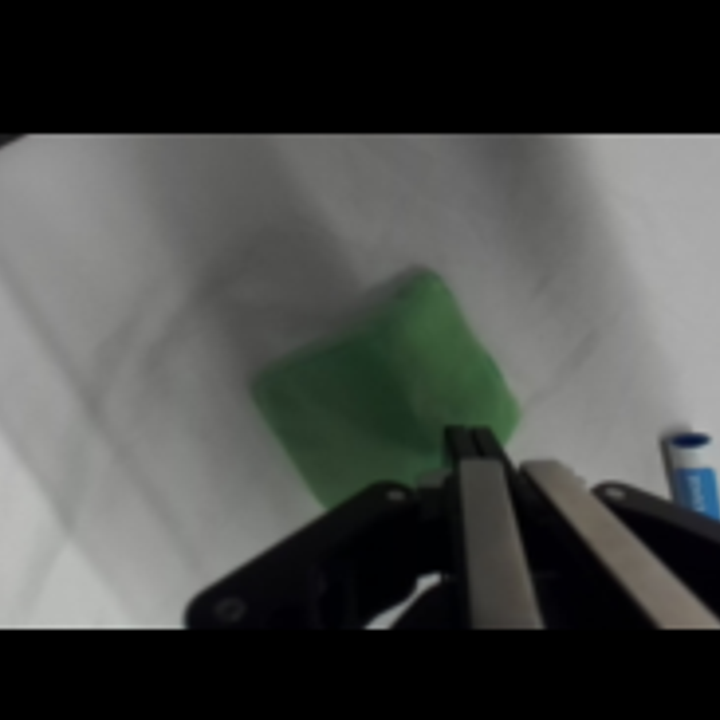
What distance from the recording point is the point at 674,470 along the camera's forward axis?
227 millimetres

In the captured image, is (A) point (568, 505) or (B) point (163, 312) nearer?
(A) point (568, 505)

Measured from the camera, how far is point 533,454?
224 mm

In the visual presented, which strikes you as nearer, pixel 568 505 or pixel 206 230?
pixel 568 505

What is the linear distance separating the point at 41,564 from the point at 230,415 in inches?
4.13

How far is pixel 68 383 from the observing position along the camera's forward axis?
20.3 cm

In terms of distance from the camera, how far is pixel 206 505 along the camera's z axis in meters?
0.213

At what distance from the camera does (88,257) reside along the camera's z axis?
0.200 m

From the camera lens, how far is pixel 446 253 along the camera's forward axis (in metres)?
0.212

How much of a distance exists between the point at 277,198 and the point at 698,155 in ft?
0.631

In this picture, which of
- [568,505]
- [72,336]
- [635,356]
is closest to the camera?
[568,505]

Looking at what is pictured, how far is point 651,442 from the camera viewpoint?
9.02 inches

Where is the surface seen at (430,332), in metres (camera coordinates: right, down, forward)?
(0.030, -0.011, 0.199)

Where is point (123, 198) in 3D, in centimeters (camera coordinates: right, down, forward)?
(-9.4, -6.4, 19.9)

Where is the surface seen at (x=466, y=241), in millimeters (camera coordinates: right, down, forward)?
(47, -52, 213)

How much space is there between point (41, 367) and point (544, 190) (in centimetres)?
22.8

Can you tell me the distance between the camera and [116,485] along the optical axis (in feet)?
0.683

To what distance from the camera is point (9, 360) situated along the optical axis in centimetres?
20.0

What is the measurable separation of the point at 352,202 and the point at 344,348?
63 millimetres

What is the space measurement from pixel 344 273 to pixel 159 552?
0.491 feet

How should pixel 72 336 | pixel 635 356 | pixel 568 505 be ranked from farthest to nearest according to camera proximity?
1. pixel 635 356
2. pixel 72 336
3. pixel 568 505

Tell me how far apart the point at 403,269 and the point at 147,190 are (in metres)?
0.109
